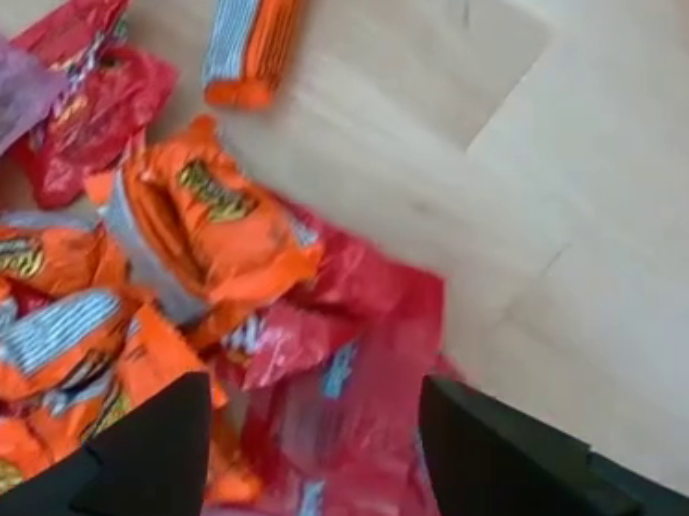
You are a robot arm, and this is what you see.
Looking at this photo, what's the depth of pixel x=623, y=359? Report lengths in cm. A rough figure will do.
21 cm

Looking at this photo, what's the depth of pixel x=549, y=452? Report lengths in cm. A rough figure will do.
8 cm

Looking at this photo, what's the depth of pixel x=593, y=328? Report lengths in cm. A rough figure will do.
21 cm

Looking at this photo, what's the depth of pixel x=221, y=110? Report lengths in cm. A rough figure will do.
22 cm

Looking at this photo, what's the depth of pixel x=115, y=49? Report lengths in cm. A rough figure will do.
21 cm

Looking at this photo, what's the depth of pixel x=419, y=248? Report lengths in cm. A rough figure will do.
22 cm

